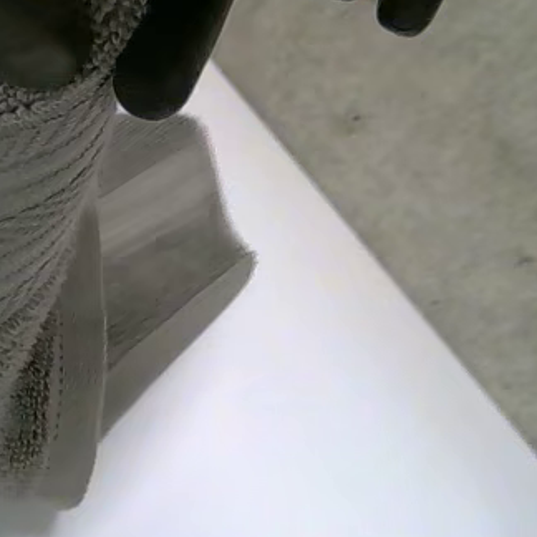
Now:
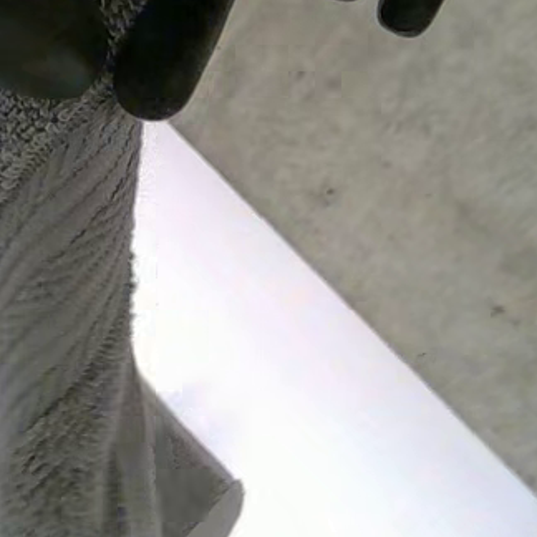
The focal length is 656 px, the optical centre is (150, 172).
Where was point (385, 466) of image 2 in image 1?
[398, 407]
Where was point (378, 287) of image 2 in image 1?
[397, 226]
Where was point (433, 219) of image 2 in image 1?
[468, 157]
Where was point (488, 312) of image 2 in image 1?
[514, 262]
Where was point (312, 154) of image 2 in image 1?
[341, 77]
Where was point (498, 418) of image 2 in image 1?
[509, 375]
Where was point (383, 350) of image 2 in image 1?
[396, 292]
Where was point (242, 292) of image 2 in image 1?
[257, 208]
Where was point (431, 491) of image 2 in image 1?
[442, 439]
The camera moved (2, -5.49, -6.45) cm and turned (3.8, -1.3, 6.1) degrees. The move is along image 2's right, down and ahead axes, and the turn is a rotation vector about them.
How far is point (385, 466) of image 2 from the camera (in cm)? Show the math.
Match in image 1: (398, 407)
Lens distortion: small
With the camera's turn undone = (398, 407) rotated by (-3.8, 1.3, -6.1) degrees = (449, 430)
Parallax in x = 449 - 385 = 64 px
Pixels from centre = 449 - 150 = 299 px
Depth = (focal length * move right - pixels from centre * move ahead) / parallax = (656 * 2 - 299 * (-6.45)) / 64 = (1312 - (-1928.55)) / 64 = 3240.55 / 64 = 50.6 cm
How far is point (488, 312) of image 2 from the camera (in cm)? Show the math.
Match in image 1: (514, 262)
Lens distortion: small
With the camera's turn undone = (514, 262) rotated by (-3.8, 1.3, -6.1) degrees = (547, 267)
Parallax in x = 547 - 488 = 59 px
Pixels from centre = 547 - 150 = 397 px
Depth = (focal length * move right - pixels from centre * move ahead) / parallax = (656 * 2 - 397 * (-6.45)) / 59 = (1312 - (-2560.65)) / 59 = 3872.65 / 59 = 65.6 cm
